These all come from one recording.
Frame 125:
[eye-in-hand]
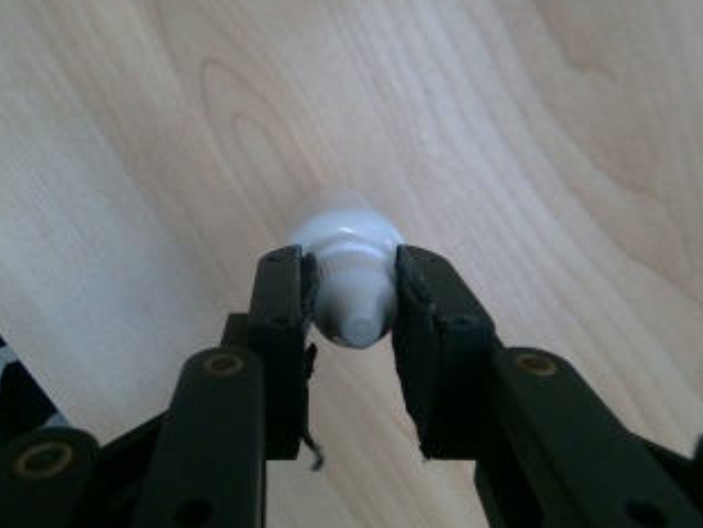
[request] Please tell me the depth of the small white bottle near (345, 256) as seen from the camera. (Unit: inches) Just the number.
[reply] 4.2
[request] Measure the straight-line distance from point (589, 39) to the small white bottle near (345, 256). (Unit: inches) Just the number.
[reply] 5.6
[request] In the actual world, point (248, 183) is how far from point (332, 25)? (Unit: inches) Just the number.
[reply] 2.5
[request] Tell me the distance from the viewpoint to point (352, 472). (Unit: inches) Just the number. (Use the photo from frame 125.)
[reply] 8.5
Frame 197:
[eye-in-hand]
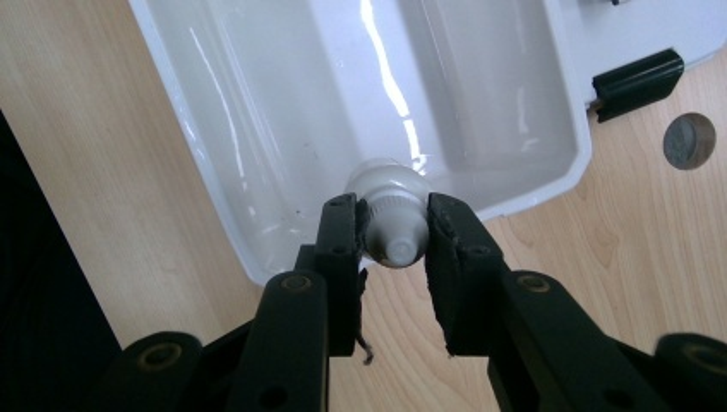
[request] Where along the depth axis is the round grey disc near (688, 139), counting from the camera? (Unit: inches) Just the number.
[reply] 12.8
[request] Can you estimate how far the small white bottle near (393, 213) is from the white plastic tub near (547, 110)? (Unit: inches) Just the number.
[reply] 5.9
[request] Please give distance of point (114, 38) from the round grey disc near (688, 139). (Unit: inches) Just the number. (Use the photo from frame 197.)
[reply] 18.7
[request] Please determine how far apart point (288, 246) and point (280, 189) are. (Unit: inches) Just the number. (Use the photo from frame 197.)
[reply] 1.8
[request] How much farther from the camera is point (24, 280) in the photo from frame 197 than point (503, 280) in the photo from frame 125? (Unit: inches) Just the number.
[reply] 5.8
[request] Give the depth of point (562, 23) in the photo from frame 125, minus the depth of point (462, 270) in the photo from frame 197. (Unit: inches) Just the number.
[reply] 4.2
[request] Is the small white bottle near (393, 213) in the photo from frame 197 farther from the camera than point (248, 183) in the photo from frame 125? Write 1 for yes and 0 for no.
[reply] 0
